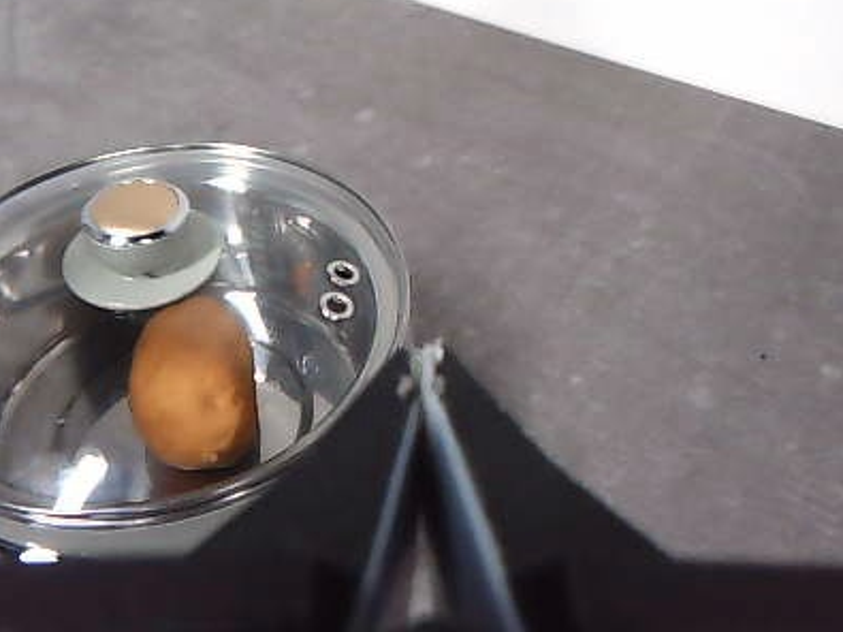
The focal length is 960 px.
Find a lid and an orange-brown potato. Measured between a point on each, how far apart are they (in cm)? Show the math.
Lid: at (5, 370), depth ≈ 49.9 cm
Orange-brown potato: at (195, 408), depth ≈ 45.6 cm
Difference across the image ≈ 10.8 cm
Depth difference = 49.9 − 45.6 = 4.3 cm
Total distance = √(difference across the image² + depth difference²) = √(10.8² + 4.3²) = 11.6 cm
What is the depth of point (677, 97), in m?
0.852
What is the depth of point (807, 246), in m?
0.696
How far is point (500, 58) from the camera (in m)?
0.898
